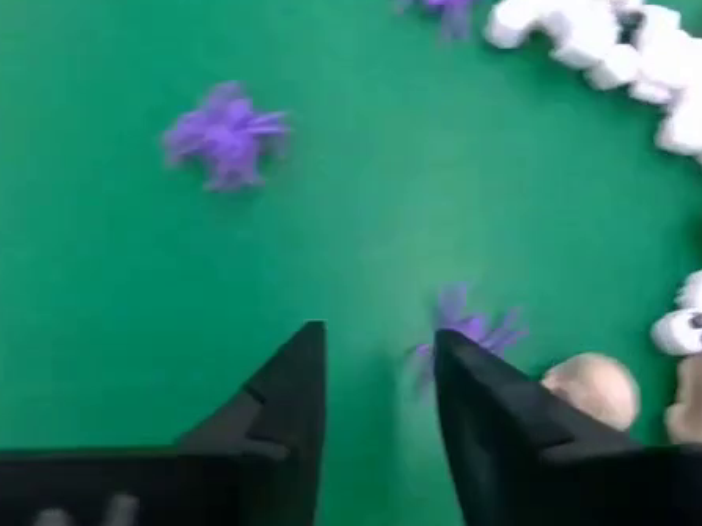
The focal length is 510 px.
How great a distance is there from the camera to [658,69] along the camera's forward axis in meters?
0.16

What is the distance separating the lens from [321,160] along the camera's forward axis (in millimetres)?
146

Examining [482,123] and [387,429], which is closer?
[387,429]

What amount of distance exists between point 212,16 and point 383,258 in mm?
92

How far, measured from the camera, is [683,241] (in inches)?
6.14

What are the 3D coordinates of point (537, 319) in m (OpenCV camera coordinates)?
(0.051, 0.016, 0.142)

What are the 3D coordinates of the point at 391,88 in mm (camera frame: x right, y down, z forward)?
(12, -53, 157)

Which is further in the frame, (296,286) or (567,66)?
(567,66)

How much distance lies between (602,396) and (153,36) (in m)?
0.16

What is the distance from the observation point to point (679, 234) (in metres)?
0.16

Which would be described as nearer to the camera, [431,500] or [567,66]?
[431,500]

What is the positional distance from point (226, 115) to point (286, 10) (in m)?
0.04

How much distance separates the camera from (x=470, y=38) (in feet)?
0.54

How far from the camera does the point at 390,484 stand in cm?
12.4

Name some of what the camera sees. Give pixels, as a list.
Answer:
- purple spider (468, 321)

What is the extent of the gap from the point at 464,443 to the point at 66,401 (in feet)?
0.30

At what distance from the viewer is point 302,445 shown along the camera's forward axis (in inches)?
2.70

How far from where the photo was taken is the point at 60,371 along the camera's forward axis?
0.12 metres
